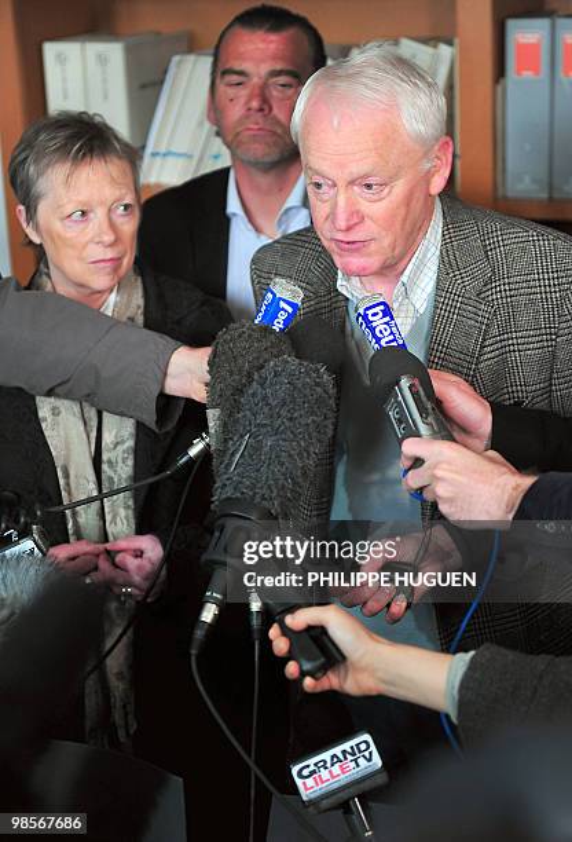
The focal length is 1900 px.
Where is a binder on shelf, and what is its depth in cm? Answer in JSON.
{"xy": [528, 108], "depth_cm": 345.9}
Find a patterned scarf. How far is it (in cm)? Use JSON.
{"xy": [101, 519], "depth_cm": 274.8}
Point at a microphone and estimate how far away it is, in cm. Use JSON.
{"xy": [268, 479], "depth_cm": 207.1}
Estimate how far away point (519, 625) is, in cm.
245.1
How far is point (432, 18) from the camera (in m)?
3.744
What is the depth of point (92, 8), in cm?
396.6
